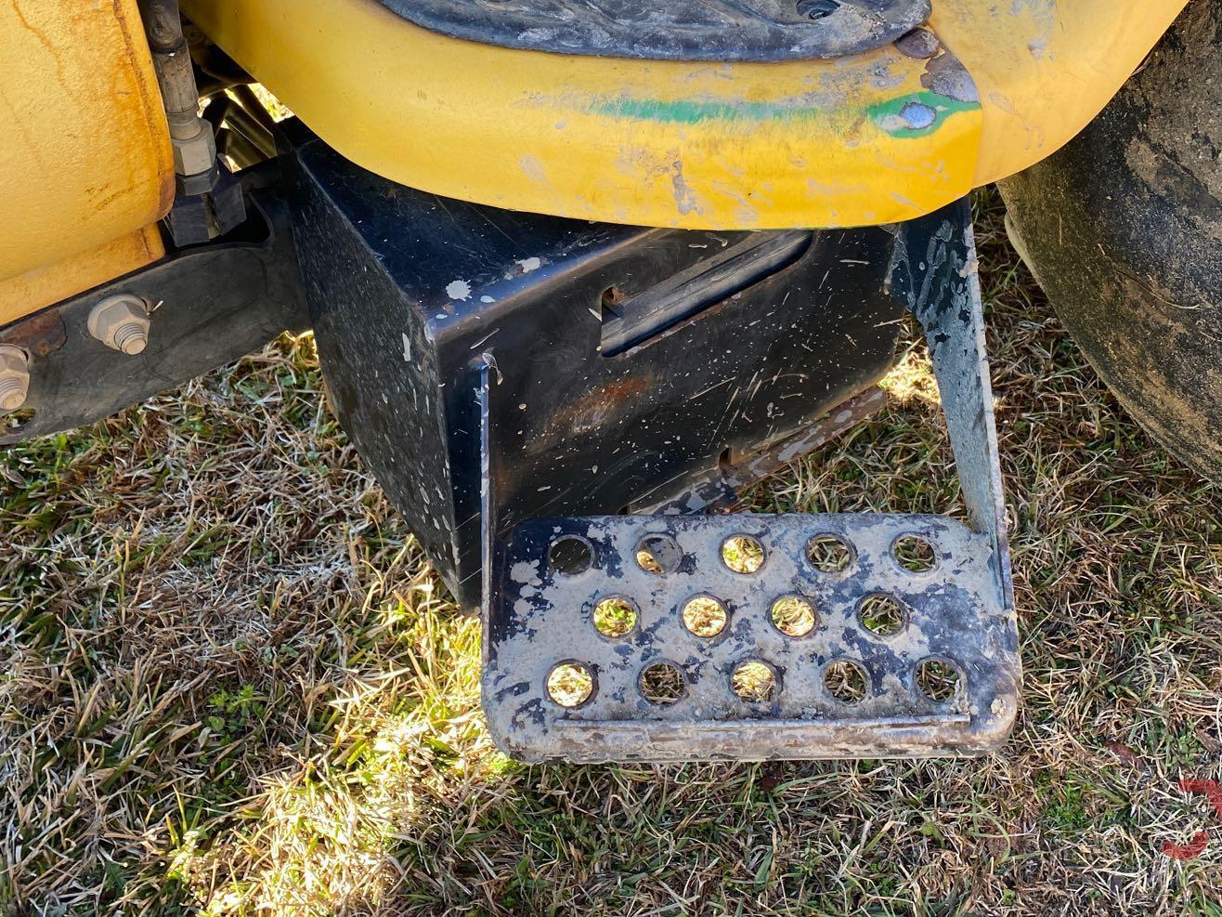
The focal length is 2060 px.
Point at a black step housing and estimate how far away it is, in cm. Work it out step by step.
Position in the image: (578, 352)
Edge pixels: (316, 335), (890, 363)
Size in the image = √((890 - 316)² + (363 - 335)²) = 575 px
Physical size ≈ 42.5 cm
Distance = focal length × physical size / size in the image = 2060 × 42.5 / 575 = 152.3 cm
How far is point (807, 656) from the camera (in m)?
1.388
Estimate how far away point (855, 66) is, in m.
1.310
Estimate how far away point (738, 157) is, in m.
1.293
